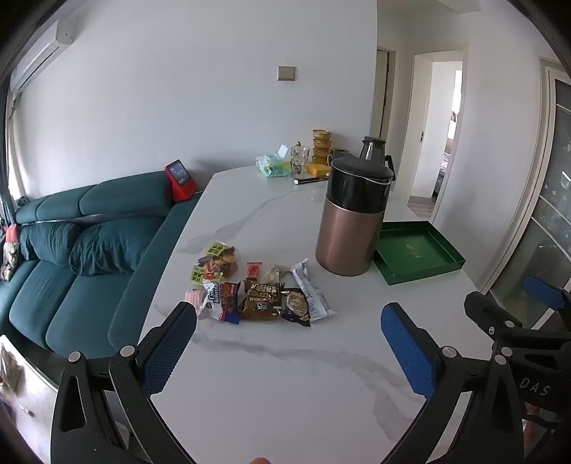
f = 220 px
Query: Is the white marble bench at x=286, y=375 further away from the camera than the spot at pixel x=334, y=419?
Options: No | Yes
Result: Yes
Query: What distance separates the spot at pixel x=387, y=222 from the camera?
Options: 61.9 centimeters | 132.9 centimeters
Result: 61.9 centimeters
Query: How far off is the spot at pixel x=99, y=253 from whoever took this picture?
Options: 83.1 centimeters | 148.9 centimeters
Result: 83.1 centimeters
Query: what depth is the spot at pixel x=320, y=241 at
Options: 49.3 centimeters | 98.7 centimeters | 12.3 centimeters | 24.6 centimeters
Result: 49.3 centimeters
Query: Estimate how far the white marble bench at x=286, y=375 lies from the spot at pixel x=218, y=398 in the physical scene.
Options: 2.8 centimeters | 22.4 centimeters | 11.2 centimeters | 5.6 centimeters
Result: 11.2 centimeters
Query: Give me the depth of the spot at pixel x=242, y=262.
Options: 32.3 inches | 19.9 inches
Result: 19.9 inches
